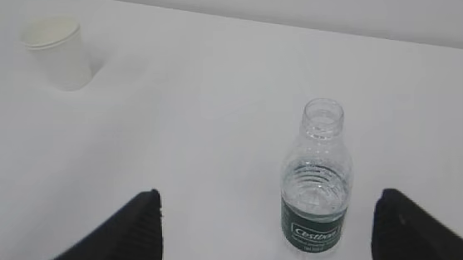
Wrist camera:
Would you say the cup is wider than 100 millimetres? no
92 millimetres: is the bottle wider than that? no
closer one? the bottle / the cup bottle
